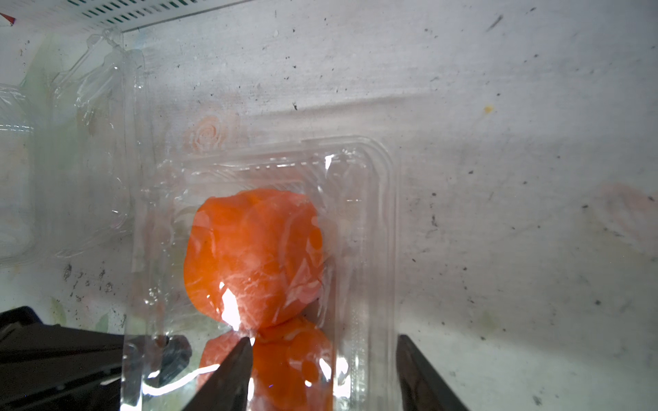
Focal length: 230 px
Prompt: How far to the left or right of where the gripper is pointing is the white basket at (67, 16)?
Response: Around 10.1 inches to the left.

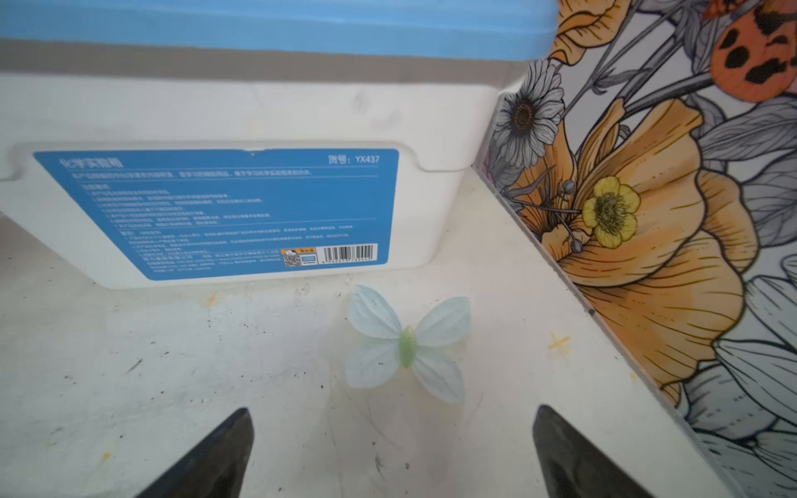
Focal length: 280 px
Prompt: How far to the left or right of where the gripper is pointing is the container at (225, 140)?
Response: Around 3.3 inches to the left.

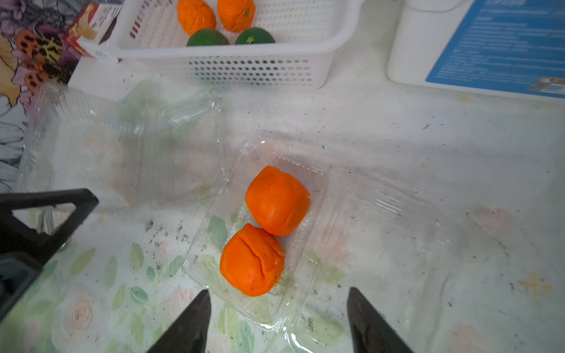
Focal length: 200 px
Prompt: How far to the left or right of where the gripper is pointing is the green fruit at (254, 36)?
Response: Around 1.5 inches to the left.

